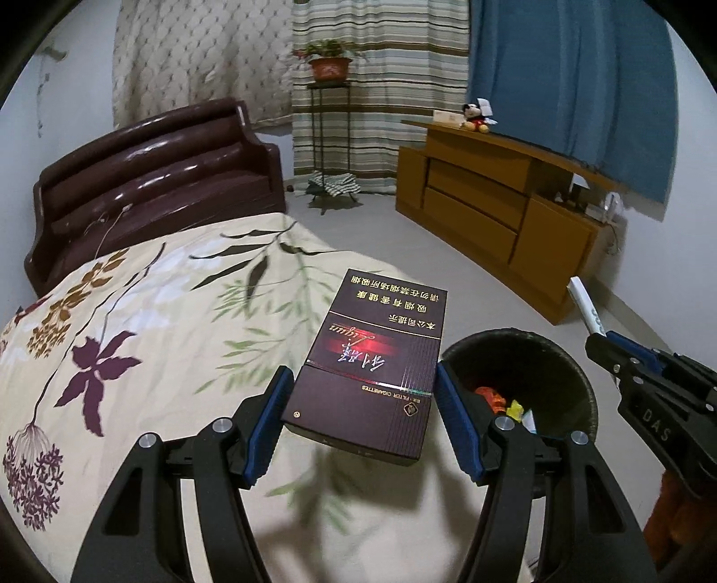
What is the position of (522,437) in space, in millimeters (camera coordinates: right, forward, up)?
(47, 64, -40)

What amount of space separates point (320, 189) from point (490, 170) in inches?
48.70

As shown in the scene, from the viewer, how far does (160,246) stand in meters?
0.386

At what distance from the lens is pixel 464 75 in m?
1.406

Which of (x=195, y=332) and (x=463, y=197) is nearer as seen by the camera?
(x=195, y=332)

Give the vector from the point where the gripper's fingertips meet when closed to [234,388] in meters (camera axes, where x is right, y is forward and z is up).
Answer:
(-0.093, 0.049, -0.029)

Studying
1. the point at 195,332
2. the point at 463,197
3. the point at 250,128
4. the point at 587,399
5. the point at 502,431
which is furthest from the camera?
the point at 250,128

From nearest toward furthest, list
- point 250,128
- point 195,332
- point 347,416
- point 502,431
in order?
point 502,431
point 347,416
point 195,332
point 250,128

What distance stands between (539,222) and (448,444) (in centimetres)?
115.6

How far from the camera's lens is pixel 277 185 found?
67.12 inches

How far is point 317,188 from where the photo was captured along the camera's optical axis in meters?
1.903

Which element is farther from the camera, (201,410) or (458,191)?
(458,191)

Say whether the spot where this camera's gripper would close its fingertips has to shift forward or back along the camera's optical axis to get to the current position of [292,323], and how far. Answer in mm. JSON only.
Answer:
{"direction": "forward", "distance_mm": 103}

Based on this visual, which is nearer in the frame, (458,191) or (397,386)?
(397,386)

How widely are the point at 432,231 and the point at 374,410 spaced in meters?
1.711

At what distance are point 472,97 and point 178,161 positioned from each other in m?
2.194

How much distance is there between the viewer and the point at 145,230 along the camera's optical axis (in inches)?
45.84

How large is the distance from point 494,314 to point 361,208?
51.34 inches

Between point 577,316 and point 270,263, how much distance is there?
1453mm

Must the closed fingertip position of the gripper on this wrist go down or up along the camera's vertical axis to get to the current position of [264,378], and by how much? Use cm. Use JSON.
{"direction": "down", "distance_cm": 2.2}

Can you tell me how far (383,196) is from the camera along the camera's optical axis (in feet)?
7.280

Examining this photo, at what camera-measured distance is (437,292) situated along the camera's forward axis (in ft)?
0.458

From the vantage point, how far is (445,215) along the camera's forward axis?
151.4 cm

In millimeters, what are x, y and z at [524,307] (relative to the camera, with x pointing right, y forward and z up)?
(779, 1158, -29)

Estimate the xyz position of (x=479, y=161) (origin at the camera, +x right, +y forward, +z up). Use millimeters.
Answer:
(560, 1106, 667)

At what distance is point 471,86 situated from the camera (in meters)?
1.349

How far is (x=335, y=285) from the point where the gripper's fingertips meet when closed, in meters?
0.153
